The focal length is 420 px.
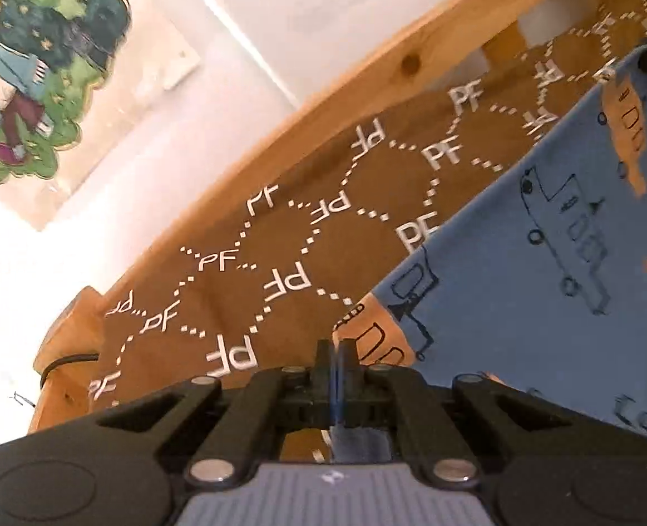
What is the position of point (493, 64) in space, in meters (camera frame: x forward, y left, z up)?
(0.352, -0.169, 0.197)

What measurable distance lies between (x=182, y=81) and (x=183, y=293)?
222 mm

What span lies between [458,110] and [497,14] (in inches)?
5.18

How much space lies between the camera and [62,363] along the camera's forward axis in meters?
0.345

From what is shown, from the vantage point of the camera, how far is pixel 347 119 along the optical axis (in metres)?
0.352

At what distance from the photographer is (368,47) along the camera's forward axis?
38.7cm

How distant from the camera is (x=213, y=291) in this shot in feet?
0.916

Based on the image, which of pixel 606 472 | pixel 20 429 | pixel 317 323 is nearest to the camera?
pixel 606 472

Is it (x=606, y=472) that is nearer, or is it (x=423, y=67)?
(x=606, y=472)

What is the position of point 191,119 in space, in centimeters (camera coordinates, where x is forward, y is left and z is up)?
(38.4, 13.4, 14.4)

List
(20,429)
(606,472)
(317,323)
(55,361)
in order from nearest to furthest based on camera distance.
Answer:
(606,472) < (317,323) < (55,361) < (20,429)

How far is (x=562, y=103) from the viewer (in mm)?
304

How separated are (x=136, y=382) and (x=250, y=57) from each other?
12.39 inches

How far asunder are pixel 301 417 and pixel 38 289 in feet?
1.531

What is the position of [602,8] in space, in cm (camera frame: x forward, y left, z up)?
(30.3, -29.8, 27.1)

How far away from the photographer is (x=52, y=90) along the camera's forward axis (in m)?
0.330

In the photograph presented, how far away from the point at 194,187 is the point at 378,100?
0.676 feet

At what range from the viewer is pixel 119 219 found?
1.339 feet

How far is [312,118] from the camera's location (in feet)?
1.144

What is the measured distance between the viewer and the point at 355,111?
35.1cm

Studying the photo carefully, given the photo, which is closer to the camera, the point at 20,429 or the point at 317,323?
the point at 317,323

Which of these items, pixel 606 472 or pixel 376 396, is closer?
pixel 606 472

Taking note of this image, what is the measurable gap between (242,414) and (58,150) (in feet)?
1.353
